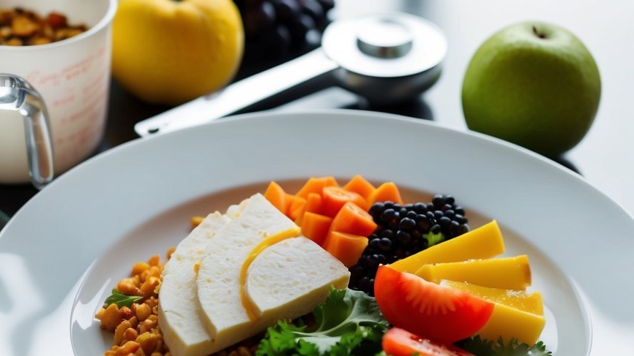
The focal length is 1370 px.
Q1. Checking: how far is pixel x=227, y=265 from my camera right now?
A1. Its depth is about 0.634 meters.

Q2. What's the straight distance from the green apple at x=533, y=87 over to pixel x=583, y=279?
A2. roughly 0.128 meters

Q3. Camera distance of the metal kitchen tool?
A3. Depth: 0.788 meters.

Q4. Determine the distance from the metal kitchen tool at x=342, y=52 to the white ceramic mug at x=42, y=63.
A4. ~0.191 meters

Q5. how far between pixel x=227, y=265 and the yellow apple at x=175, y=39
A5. I'd say 0.163 meters.

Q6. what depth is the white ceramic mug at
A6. I'd estimate 0.687 meters.

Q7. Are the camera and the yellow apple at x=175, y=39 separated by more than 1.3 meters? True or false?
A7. False.

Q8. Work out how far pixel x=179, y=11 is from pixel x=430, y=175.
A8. roughly 0.160 meters

